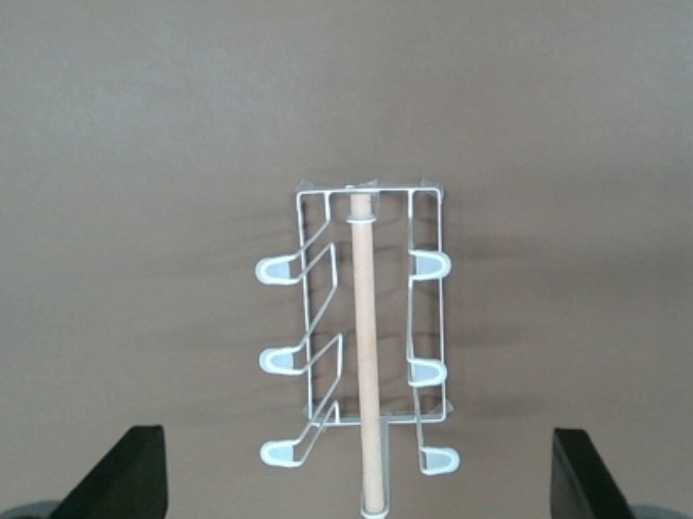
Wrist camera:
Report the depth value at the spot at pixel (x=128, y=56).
602 mm
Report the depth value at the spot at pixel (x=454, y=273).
621 mm
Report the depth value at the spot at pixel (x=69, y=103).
615 mm
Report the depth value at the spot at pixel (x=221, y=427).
670 mm
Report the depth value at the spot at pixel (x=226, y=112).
606 mm
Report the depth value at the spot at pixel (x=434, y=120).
593 mm
